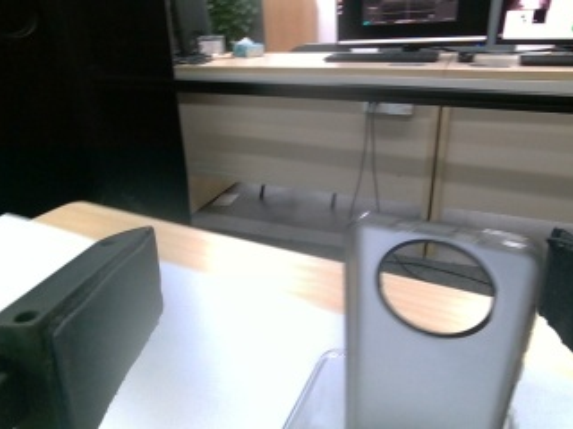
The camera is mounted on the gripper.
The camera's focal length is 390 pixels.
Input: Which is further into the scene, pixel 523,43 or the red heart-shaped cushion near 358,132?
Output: This image doesn't seem to have a red heart-shaped cushion in it.
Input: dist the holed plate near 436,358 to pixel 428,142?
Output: The estimated distance from pixel 428,142 to the holed plate near 436,358 is 4.2 ft.
